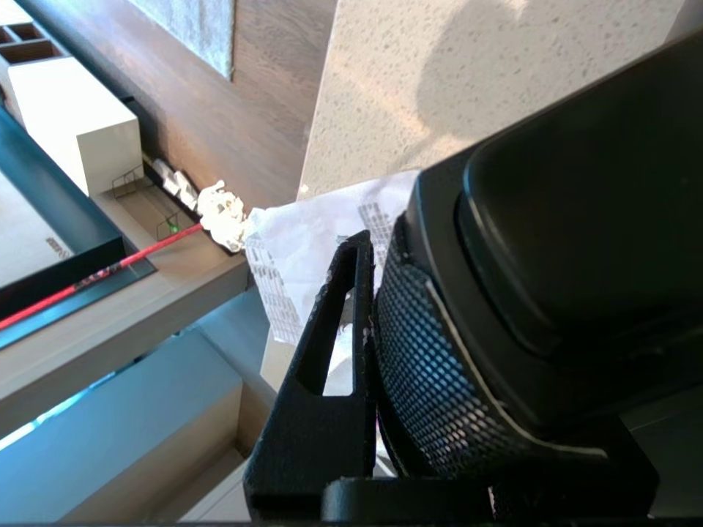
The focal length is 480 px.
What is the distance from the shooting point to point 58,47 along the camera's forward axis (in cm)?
235.6

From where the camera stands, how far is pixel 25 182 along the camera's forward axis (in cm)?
248.1

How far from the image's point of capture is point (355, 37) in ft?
1.266

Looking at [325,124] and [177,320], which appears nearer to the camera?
[325,124]

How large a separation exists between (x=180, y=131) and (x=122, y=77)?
0.475 meters

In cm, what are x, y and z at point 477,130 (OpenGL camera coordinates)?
(9.8, 10.4, -36.5)

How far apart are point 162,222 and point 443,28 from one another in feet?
7.837

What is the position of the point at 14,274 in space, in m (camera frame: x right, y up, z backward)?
(-1.543, -0.053, -2.220)

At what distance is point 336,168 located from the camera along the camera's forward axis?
48.5 centimetres

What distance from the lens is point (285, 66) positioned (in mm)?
1615

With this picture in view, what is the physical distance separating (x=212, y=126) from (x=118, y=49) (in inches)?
28.22

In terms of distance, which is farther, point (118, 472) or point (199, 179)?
point (118, 472)

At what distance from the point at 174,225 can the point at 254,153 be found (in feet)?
2.565

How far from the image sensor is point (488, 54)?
1.082ft

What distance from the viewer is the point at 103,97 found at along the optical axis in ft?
7.382

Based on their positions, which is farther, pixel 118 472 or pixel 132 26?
pixel 118 472

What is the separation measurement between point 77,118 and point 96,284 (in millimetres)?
759

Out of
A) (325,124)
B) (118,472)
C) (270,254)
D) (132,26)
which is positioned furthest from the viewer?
(118,472)

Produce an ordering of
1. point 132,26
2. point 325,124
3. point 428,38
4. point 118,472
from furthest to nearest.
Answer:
point 118,472, point 132,26, point 325,124, point 428,38

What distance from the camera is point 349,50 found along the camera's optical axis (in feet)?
1.297

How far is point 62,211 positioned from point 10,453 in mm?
1342

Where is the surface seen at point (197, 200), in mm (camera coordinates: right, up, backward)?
(-774, 319, -2412)

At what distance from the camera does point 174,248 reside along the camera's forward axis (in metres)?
2.439
